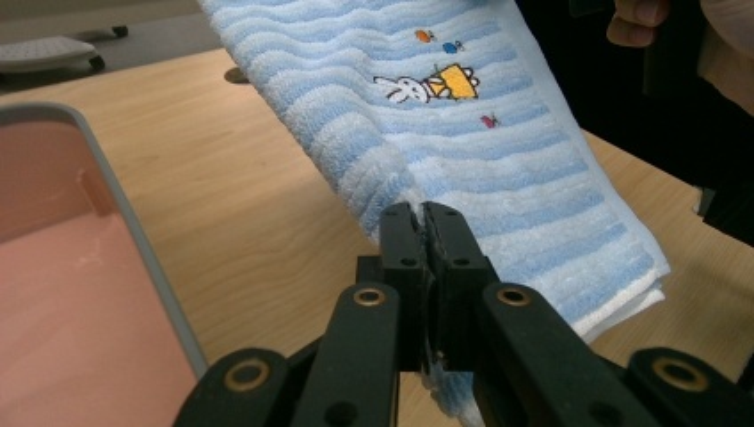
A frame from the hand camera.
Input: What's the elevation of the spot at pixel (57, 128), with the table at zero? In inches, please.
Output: About 3.0 inches
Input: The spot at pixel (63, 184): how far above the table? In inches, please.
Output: About 1.4 inches
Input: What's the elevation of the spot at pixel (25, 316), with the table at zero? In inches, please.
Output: About 0.0 inches
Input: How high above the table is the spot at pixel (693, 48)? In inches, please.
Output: About 5.8 inches
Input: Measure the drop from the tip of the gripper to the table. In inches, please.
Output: About 5.4 inches
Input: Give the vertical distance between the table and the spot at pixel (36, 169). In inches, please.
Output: About 2.0 inches
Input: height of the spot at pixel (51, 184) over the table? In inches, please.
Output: About 1.5 inches
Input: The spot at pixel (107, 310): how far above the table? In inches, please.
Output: About 0.0 inches
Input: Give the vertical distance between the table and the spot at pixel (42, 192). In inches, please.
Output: About 1.3 inches
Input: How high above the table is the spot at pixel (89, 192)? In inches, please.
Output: About 1.1 inches
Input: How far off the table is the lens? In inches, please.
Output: About 8.8 inches
